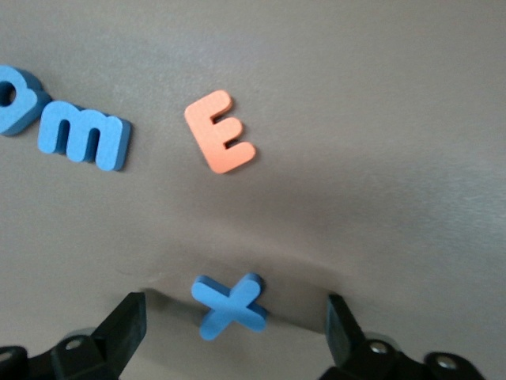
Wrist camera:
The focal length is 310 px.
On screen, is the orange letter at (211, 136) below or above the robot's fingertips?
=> Above.
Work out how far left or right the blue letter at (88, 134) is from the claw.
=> 6.2 cm to the left.
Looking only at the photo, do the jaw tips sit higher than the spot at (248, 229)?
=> No.
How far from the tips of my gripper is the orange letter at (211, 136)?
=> Around 9.4 cm.
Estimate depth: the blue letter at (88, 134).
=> Around 13.2 cm.
